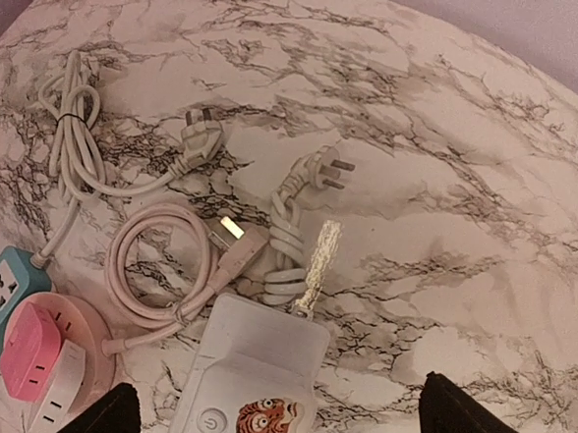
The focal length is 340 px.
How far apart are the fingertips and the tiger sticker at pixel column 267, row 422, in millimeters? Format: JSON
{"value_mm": 56}
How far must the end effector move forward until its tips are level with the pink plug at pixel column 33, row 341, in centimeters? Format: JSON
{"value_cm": 7.0}
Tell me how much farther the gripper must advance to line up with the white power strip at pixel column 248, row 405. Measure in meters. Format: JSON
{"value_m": 0.031}
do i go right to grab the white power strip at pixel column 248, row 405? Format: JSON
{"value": false}
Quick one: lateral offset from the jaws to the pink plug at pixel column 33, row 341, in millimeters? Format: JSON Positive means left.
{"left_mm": 162}
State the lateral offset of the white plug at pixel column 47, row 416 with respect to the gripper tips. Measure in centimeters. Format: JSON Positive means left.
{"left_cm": 13.8}
